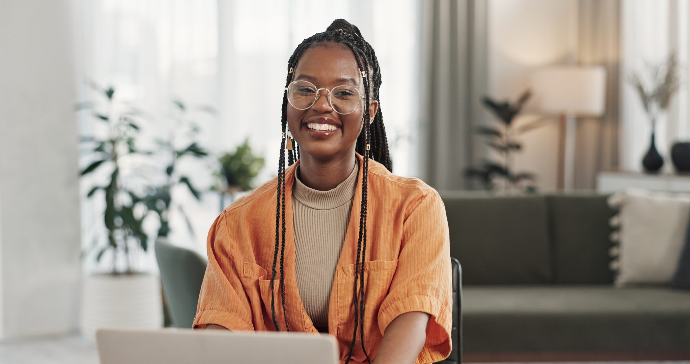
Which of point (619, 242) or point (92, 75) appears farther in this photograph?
point (92, 75)

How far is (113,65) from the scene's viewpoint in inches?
132

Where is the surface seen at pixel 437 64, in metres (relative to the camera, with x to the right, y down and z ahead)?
(0.62, -0.78, 4.09)

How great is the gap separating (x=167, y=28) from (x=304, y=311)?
275cm

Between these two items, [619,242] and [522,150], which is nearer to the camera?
[619,242]

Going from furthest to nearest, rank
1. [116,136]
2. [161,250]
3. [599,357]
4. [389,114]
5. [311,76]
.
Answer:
1. [389,114]
2. [116,136]
3. [599,357]
4. [161,250]
5. [311,76]

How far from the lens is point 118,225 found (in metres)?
3.02

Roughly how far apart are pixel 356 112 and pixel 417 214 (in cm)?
22

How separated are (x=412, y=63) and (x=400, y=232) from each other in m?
3.12

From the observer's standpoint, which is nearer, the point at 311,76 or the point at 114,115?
the point at 311,76

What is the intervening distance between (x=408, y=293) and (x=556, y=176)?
388 centimetres

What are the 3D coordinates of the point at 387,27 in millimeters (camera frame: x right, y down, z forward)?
(282, -1012, 4023)

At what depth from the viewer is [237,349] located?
68cm

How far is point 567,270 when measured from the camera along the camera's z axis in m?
2.64

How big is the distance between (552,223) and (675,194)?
546 mm

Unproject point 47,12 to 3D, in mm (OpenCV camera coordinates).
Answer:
(-1438, -818, 2957)

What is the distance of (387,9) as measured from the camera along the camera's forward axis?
400 cm

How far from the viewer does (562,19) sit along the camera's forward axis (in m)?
4.52

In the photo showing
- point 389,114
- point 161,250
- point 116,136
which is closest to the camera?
point 161,250

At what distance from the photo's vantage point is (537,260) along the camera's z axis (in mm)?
2623

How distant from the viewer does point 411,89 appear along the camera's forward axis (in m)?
4.11

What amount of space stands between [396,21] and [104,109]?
1915 mm

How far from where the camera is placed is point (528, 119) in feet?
14.8
